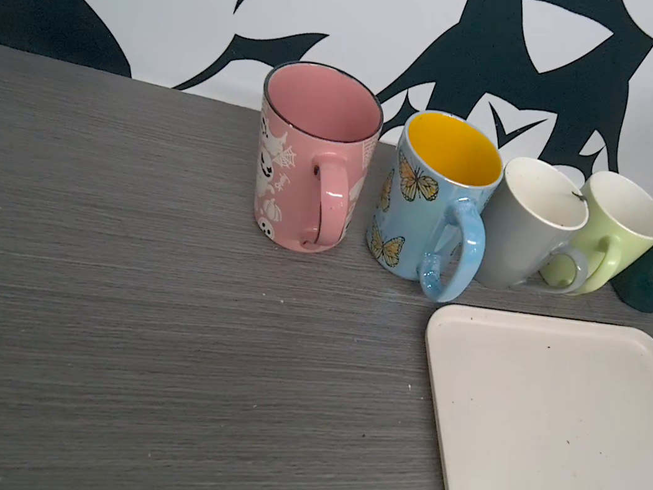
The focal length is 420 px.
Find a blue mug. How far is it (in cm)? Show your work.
Location: (410, 255)
Edge pixels: (383, 186), (482, 222)
Size in pixels = √((482 - 383)² + (222 - 186)²) = 105 px
Actual size ≈ 8.5 cm
Distance = focal length × actual size / size in pixels = 420 × 8.5 / 105 = 34.0 cm
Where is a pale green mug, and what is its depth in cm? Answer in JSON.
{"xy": [601, 237], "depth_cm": 37.6}
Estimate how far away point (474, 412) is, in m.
0.33
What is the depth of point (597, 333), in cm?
42.7
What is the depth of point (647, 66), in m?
0.51
